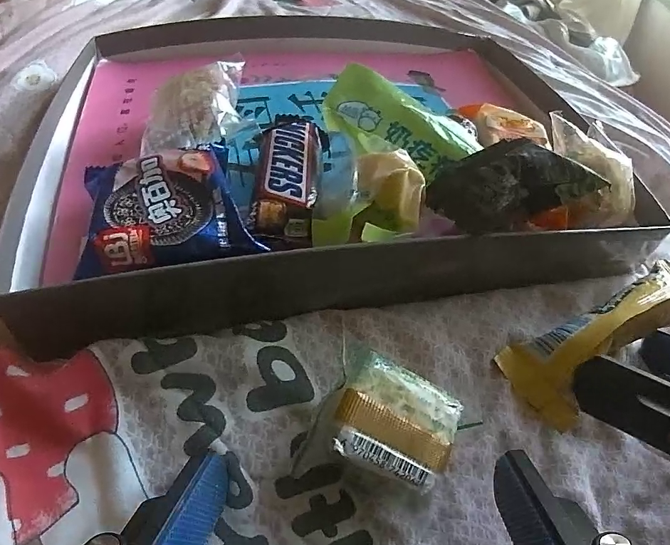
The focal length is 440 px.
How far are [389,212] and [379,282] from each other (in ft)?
0.086

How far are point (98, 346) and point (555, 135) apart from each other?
0.208 m

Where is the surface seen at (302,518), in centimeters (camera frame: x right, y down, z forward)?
(-1.0, 7.0, 11.2)

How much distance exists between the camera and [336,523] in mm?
113

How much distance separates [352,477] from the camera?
0.402ft

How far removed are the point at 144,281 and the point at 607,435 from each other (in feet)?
0.566

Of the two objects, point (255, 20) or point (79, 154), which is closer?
point (79, 154)

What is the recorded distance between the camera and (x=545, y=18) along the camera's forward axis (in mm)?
1242

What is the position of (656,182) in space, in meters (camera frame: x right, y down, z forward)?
(0.251, -0.082, 0.277)

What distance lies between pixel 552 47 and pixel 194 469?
57.2 cm

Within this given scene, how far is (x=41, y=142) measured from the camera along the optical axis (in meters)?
0.163

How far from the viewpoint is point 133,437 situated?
4.48 inches

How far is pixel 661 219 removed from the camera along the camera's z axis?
19.2 centimetres

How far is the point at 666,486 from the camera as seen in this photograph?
122mm

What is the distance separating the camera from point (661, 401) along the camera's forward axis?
0.320ft

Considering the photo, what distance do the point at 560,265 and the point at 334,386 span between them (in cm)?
11.5

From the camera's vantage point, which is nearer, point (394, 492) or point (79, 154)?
point (394, 492)

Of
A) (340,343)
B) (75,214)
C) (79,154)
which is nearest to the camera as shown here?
(340,343)

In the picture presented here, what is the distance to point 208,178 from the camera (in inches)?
5.90

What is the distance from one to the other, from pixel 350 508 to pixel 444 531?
3.0 cm

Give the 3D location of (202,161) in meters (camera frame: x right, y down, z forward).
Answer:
(-0.049, -0.042, 0.154)

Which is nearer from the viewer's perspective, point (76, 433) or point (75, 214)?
point (76, 433)

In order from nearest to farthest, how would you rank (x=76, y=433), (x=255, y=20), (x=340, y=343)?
1. (x=76, y=433)
2. (x=340, y=343)
3. (x=255, y=20)
